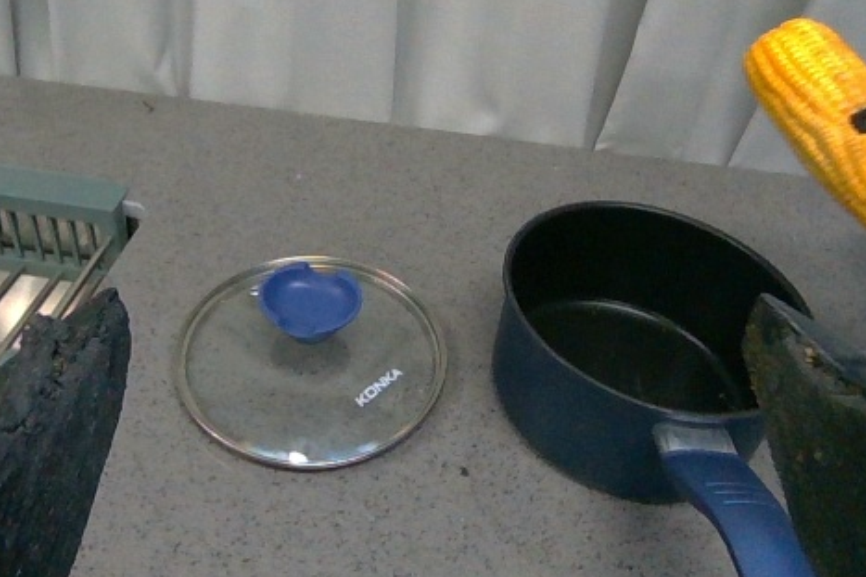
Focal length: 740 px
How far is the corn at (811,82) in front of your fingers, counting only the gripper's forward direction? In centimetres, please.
22.8
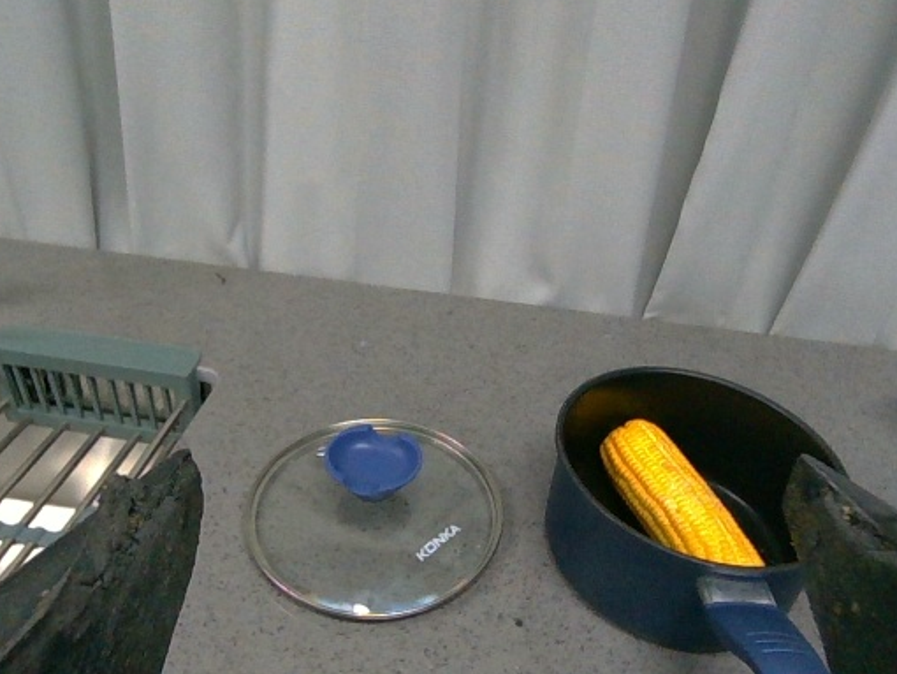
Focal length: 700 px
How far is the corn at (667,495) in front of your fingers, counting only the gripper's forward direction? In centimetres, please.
23.7
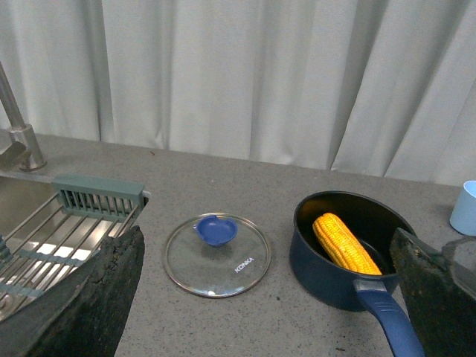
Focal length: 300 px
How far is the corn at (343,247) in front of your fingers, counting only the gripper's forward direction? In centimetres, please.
23.4
